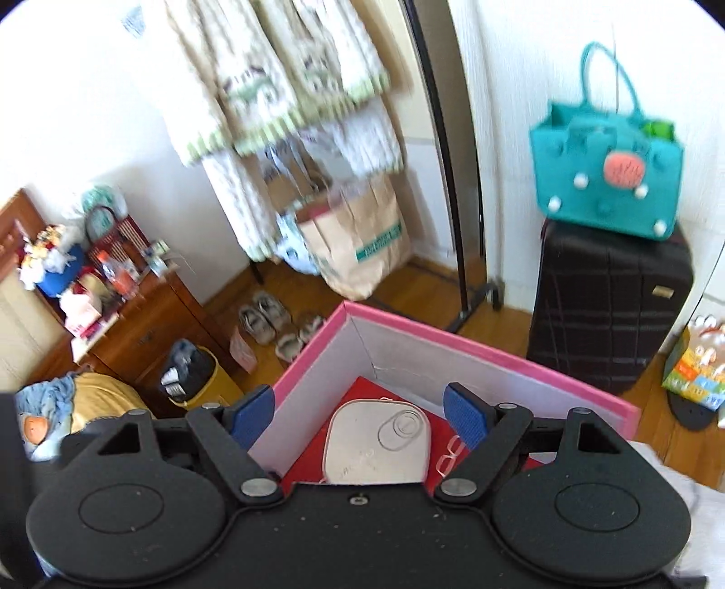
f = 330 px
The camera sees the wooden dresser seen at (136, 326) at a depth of 90.4 cm.
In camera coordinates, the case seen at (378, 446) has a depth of 22.3 cm.
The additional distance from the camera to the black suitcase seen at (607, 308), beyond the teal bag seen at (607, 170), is 16.0 cm.
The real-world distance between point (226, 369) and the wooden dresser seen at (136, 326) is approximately 40.9 cm.
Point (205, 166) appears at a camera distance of 73.4 cm.
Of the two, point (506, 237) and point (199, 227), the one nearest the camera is point (506, 237).
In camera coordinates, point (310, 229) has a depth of 98.4 cm.
